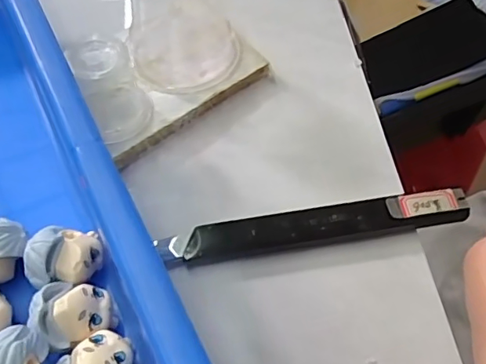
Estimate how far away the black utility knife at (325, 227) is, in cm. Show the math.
Opposite edges: (185, 244), (466, 204)
Actual size parallel to the image plane ≈ 12.0 cm
Size in the image = √((466 − 185)² + (244 − 204)²) = 284 px
Focal length ≈ 520 px
Distance from the camera = focal length × actual size / size in the image = 520 × 12.0 / 284 = 22.0 cm
